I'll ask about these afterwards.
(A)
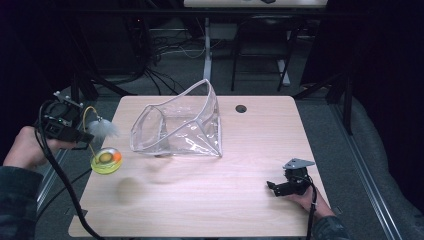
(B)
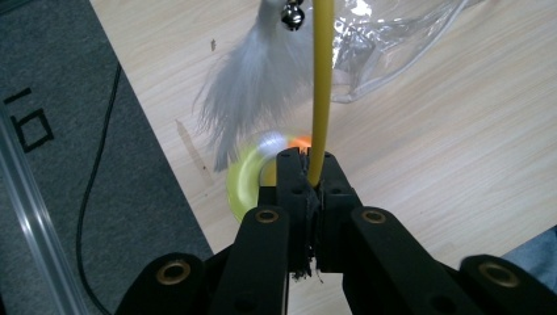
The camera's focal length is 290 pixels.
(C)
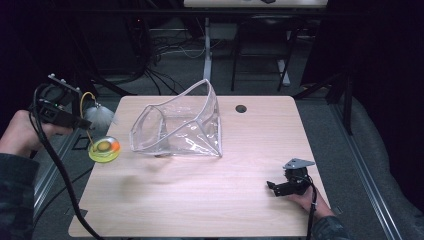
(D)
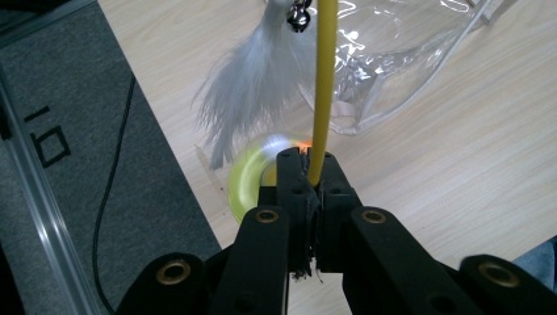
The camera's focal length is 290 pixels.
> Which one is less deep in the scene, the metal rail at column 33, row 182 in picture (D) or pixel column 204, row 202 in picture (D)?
pixel column 204, row 202 in picture (D)
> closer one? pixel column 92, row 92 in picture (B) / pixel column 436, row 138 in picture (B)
pixel column 436, row 138 in picture (B)
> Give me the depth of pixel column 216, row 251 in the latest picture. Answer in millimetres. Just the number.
986
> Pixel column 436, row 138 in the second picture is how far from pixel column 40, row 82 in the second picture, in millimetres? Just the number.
1269
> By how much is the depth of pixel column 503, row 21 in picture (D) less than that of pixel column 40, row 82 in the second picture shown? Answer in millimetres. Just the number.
629
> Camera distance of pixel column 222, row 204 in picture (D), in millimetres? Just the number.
364
